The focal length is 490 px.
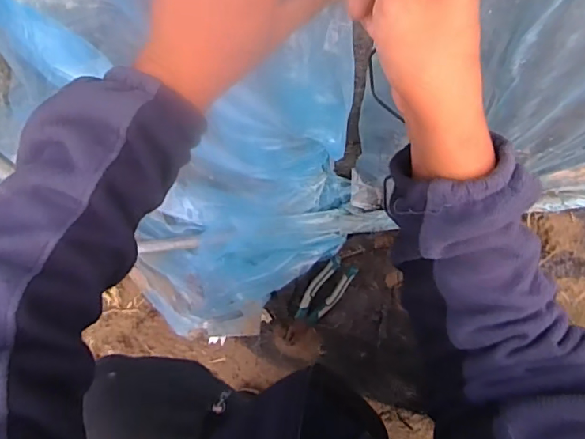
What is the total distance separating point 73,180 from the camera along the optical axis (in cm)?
33.1

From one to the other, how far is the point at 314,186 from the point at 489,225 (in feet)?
1.58

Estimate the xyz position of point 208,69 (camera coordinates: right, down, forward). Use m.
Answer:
(-0.062, -0.110, 0.357)

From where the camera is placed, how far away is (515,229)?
31.9 centimetres

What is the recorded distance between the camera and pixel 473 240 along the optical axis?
0.31 m

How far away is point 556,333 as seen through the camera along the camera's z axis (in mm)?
357

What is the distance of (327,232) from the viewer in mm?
820

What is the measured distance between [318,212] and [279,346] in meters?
0.28

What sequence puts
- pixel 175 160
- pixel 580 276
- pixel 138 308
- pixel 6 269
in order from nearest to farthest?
pixel 6 269 < pixel 175 160 < pixel 580 276 < pixel 138 308

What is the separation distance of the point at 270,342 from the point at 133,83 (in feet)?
2.21

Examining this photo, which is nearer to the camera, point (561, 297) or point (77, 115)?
point (77, 115)

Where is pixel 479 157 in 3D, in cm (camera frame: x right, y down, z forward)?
(11.5, -3.8, 29.7)

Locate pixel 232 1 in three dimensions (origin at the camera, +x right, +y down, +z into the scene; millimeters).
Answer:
(-40, -147, 327)

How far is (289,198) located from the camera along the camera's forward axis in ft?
2.54

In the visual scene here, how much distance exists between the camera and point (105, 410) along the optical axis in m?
0.53

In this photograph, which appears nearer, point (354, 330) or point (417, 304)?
point (417, 304)

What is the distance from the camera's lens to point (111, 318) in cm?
116.7

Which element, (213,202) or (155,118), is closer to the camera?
(155,118)

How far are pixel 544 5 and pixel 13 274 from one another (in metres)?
0.46

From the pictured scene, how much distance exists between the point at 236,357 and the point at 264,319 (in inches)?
4.79

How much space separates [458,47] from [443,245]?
0.12 metres

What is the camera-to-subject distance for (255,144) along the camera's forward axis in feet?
2.32

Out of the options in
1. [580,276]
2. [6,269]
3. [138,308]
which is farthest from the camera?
[138,308]
